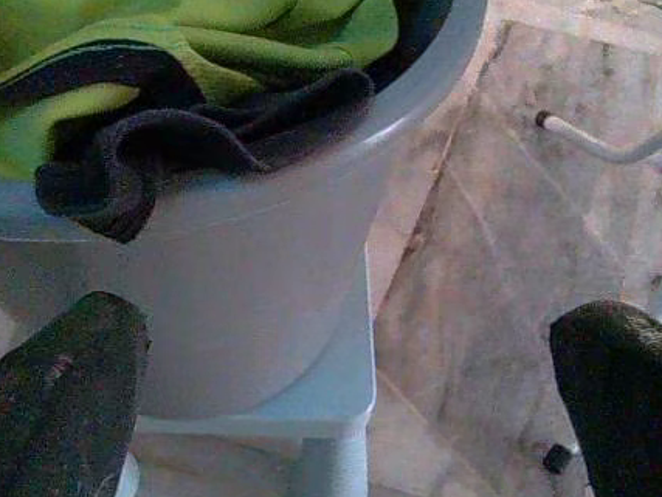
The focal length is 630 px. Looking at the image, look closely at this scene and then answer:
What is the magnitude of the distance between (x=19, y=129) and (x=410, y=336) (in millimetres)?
680

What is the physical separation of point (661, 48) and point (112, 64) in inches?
49.14

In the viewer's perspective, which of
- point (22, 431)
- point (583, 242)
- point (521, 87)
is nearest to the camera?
point (22, 431)

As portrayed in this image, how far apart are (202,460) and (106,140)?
0.633m

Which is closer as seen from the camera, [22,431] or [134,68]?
[22,431]

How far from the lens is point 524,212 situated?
95.1cm

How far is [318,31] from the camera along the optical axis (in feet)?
0.909

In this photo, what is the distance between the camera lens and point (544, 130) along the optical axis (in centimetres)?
105.0

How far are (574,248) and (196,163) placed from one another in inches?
33.15

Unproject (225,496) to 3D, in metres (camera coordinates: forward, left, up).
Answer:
(0.683, 0.118, -0.278)

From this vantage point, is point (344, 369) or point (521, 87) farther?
point (521, 87)

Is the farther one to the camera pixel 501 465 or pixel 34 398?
pixel 501 465

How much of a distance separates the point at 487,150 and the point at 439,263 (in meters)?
0.238

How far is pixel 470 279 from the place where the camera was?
87.8 centimetres

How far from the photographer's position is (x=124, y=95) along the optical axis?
0.649 ft

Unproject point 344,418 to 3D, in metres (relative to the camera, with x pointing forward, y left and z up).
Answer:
(0.470, -0.010, -0.129)

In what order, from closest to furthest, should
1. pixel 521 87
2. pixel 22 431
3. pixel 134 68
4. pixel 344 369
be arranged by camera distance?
pixel 22 431, pixel 134 68, pixel 344 369, pixel 521 87

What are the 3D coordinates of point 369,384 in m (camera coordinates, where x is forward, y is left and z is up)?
(0.485, -0.030, -0.106)

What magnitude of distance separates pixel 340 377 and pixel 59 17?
0.344 m

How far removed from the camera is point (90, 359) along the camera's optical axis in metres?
0.076

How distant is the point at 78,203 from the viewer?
0.490ft

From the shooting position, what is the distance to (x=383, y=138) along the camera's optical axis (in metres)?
0.204

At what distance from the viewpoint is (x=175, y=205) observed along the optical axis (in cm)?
17.4
